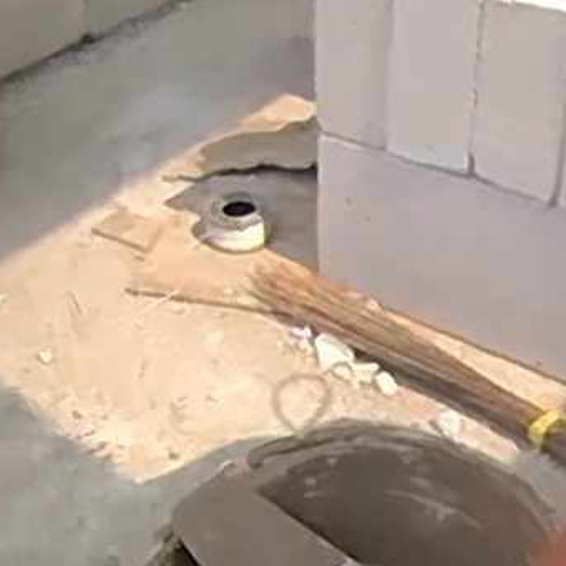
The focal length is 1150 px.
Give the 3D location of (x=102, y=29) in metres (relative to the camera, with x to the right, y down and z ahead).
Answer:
(-0.351, -0.493, 2.219)

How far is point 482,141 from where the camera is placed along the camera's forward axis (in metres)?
1.203

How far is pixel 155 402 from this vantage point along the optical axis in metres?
1.238

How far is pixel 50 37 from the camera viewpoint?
2129 mm

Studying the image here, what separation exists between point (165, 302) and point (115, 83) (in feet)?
2.423

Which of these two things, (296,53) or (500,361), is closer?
(500,361)

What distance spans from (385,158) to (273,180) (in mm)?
373

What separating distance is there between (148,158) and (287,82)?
0.337 metres

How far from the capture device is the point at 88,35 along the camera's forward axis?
2198mm

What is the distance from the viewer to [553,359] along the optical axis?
124.7cm

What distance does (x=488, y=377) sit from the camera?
1253 mm

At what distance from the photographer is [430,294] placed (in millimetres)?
1311

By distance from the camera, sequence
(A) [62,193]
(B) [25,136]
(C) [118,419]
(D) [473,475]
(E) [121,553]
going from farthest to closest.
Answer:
(B) [25,136] → (A) [62,193] → (C) [118,419] → (E) [121,553] → (D) [473,475]

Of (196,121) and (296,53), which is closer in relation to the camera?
(196,121)

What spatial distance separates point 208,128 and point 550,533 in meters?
1.135

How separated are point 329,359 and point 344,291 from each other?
0.324 ft

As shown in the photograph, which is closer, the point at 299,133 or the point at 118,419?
the point at 118,419

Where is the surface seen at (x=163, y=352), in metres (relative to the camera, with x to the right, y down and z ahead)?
(-0.137, 0.080, 1.308)

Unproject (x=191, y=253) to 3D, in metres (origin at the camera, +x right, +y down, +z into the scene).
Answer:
(-0.118, -0.039, 1.477)

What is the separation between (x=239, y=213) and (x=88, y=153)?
1.307 feet

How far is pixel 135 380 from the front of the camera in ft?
4.175

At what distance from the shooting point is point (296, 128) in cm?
175.6

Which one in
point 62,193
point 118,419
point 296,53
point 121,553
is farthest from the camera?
point 296,53
